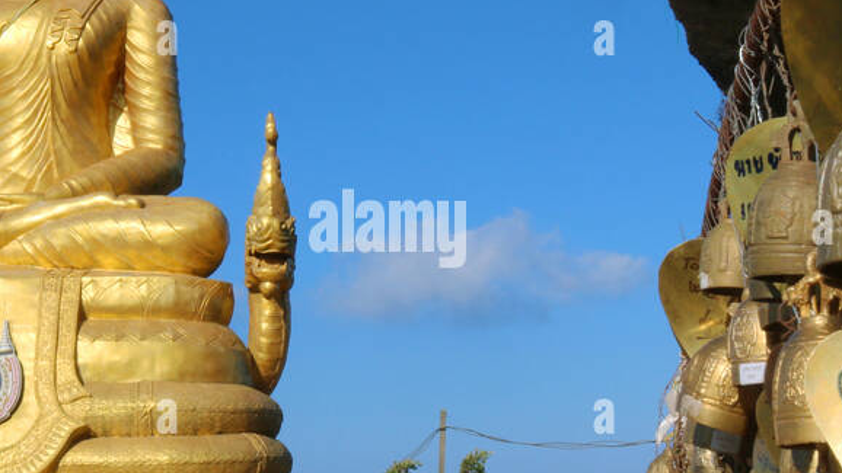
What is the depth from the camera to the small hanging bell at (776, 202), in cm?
298.4
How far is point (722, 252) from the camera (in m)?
3.746
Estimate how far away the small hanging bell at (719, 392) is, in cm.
356.4
